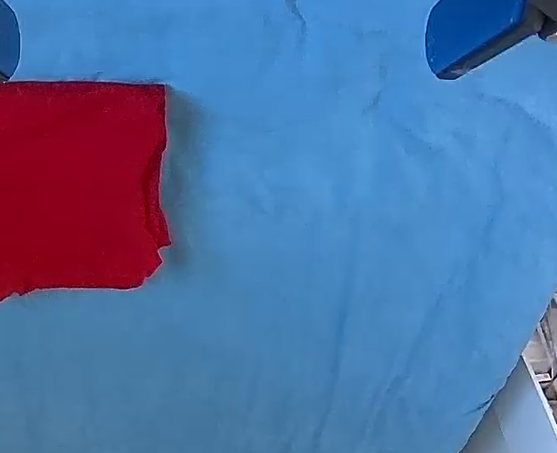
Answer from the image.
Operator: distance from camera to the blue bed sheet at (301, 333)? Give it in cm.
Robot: 88.9
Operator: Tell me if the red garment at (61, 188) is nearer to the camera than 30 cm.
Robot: No
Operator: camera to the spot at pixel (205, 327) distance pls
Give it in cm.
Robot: 85.8
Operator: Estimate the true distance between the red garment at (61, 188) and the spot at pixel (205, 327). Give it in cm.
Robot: 29.2
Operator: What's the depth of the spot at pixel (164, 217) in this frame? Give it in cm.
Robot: 72.8
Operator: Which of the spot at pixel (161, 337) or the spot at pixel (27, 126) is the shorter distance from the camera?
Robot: spot at pixel (27, 126)
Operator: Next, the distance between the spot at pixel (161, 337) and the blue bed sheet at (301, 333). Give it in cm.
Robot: 19.7
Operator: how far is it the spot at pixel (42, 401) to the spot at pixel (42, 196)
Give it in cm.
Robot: 40.8
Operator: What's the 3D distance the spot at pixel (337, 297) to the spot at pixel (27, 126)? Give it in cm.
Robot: 45.7
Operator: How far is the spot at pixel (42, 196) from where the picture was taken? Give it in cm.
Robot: 68.1
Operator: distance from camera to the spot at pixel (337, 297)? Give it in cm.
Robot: 85.1
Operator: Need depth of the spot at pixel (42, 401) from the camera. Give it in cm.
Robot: 92.3
